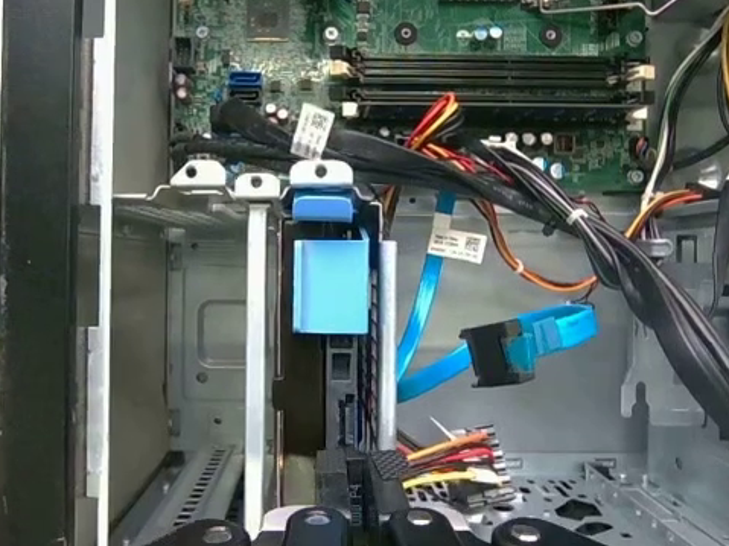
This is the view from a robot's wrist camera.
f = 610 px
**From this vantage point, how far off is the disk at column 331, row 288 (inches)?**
around 6.6 inches

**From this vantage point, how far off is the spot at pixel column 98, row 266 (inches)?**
around 6.1 inches

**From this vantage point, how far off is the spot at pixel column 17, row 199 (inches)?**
around 5.7 inches

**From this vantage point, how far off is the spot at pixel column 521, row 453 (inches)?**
around 13.2 inches

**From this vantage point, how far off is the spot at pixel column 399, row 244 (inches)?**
around 12.7 inches

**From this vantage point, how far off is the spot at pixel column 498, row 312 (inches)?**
around 13.1 inches

